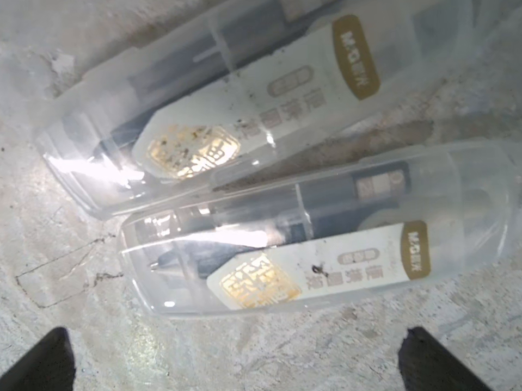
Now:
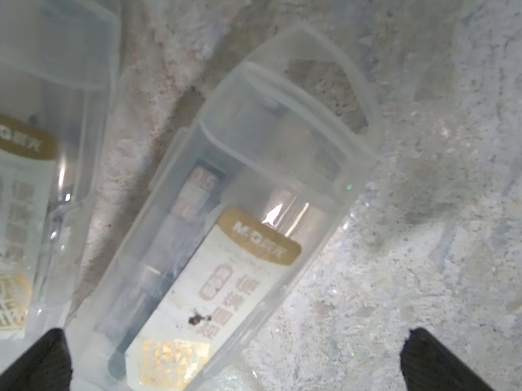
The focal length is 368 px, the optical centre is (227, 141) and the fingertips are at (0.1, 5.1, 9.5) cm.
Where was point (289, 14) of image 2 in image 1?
out of view
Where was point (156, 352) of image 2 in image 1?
[260, 271]
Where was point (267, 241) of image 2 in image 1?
[418, 256]
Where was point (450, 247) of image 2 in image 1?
[455, 328]
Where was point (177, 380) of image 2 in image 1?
[249, 299]
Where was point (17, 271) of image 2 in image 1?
[233, 141]
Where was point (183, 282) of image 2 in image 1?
[338, 240]
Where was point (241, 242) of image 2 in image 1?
[404, 245]
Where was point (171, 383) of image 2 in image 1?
[243, 298]
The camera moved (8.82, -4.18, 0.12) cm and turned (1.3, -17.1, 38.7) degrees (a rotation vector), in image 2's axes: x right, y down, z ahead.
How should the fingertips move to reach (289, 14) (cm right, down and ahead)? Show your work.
Match in image 1: out of view, so can't triangulate
Estimated depth ≈ 8.7 cm
Right of the camera ≈ 1.5 cm
Down from the camera ≈ -2.8 cm
From the fingertips = (right, down, depth) - fingertips = (1.5, -2.8, 8.7) - (0.1, 5.1, 9.5) = (1.4, -7.9, -0.8) cm
Would closing now pinch that exact spot? no
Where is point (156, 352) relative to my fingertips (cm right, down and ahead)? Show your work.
Match in image 1: (260, 271)
Lens distortion: small
With the camera's turn undone = (260, 271) rotated by (-1.3, 17.1, -38.7) degrees = (459, 201)
Disparity in x = 459 - 156 = 303 px
Pixels from centre = 459 - 227 = 232 px
Depth = (focal length * move right - pixels from centre * move ahead) / disparity = (368 * 8.82 - 232 * 0.12) / 303 = (3245.76 - 27.84) / 303 = 3217.92 / 303 = 10.6 cm
Right of the camera ≈ -2.1 cm
Down from the camera ≈ 5.7 cm
From the fingertips = (right, down, depth) - fingertips = (-2.1, 5.7, 10.6) - (0.1, 5.1, 9.5) = (-2.2, 0.6, 1.1) cm
Would closing now pinch that exact spot? maybe
